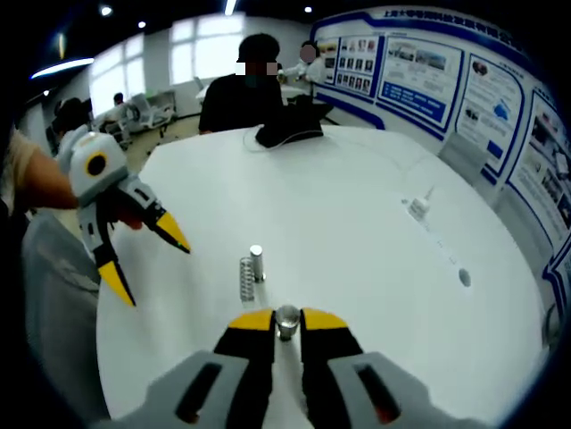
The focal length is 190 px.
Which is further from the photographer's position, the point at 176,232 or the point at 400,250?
the point at 400,250

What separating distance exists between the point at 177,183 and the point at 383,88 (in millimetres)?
2773

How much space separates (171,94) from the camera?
9.617 feet

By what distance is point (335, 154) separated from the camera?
48.1 centimetres

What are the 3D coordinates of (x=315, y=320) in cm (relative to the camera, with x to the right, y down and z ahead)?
(1.3, 5.0, 8.4)

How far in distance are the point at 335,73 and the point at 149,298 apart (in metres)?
3.965

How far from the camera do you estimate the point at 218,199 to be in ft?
1.025

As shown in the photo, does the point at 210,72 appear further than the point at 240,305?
Yes

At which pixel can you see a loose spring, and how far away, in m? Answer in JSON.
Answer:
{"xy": [246, 276], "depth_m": 0.210}

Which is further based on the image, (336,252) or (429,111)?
(429,111)

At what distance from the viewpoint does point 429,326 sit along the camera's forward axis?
6.60 inches

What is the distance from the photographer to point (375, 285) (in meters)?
0.217

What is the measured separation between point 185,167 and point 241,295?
13.75 inches

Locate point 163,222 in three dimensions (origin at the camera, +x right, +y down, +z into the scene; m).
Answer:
(-0.128, 0.002, 0.162)

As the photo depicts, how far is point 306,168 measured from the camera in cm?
40.7

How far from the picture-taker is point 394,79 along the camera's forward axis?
5.304ft

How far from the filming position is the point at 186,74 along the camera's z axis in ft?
8.967

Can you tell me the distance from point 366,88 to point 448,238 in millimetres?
2903
